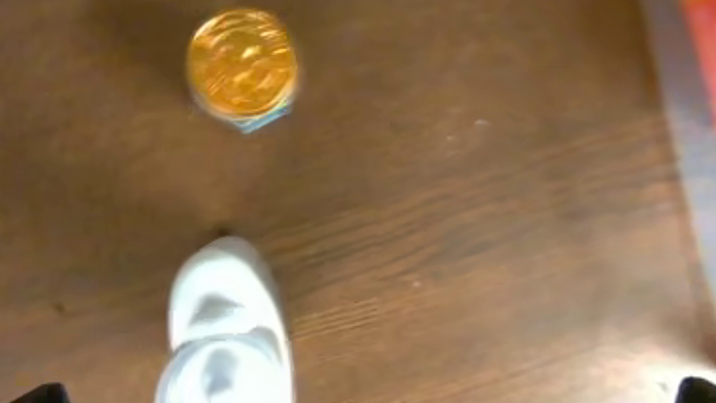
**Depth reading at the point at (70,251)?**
267 millimetres

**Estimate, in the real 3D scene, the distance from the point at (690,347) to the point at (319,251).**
194 millimetres

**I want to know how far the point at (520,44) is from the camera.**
294 millimetres

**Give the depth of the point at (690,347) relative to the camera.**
303 millimetres

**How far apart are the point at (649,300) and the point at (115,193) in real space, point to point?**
258 millimetres

